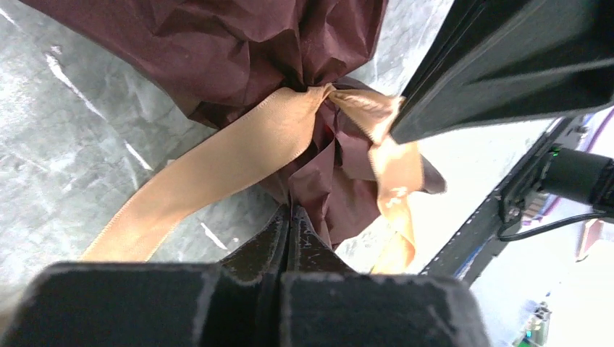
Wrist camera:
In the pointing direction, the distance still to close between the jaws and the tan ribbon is 0.6 centimetres.
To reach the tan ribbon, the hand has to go left.
